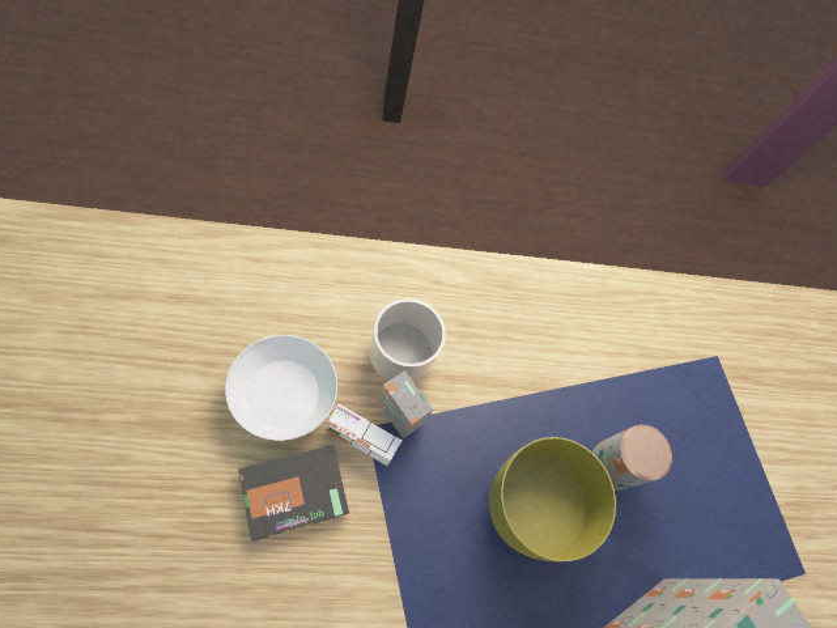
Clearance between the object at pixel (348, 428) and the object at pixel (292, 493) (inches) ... 0.6
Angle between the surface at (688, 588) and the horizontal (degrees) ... 90
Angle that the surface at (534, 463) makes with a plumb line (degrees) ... 90
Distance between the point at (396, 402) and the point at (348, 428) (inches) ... 3.1
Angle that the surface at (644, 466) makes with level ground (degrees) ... 1
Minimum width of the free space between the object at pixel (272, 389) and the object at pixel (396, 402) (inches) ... 2.3
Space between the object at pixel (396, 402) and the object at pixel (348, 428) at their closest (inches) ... 0.5
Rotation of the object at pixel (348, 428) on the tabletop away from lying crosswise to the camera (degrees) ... 29
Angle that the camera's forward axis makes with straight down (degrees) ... 24
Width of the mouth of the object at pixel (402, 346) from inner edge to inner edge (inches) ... 3.6
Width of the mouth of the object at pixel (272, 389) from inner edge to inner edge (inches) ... 5.7
